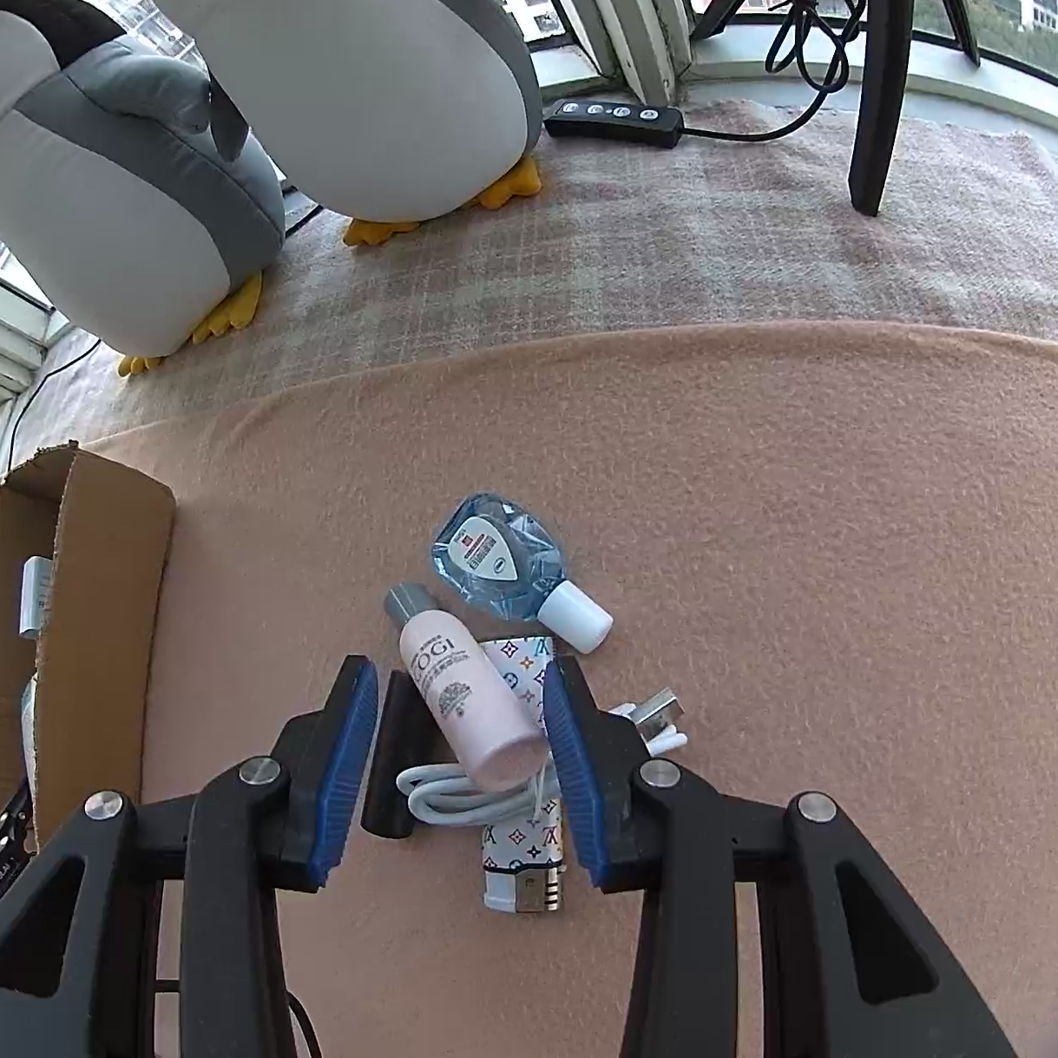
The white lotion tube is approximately 18 mm in width.
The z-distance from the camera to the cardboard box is 187 mm.
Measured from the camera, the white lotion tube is 109 mm away.
